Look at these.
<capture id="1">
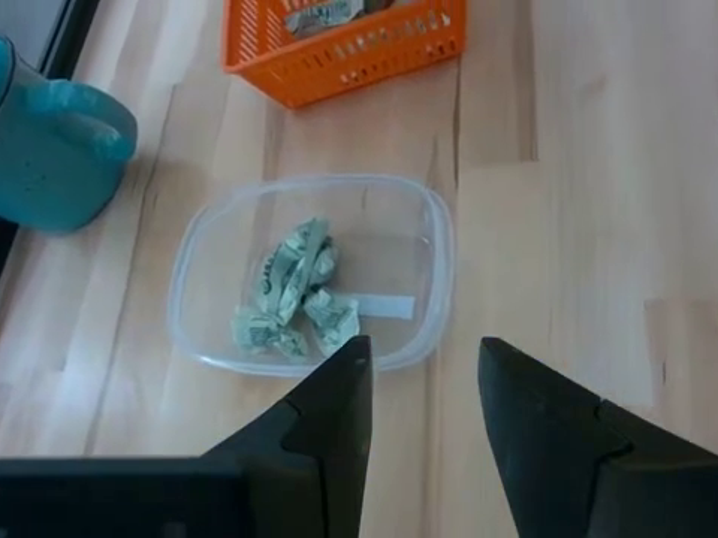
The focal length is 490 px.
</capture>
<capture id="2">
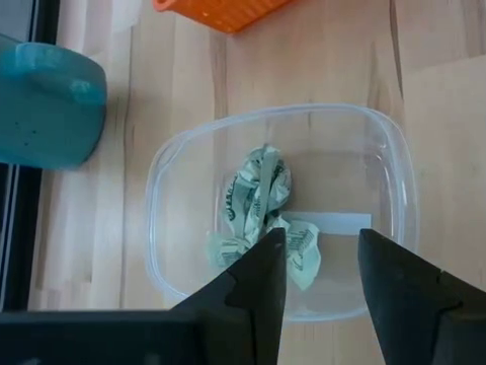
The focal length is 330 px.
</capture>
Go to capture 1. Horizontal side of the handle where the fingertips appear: right
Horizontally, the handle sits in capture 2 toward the left.
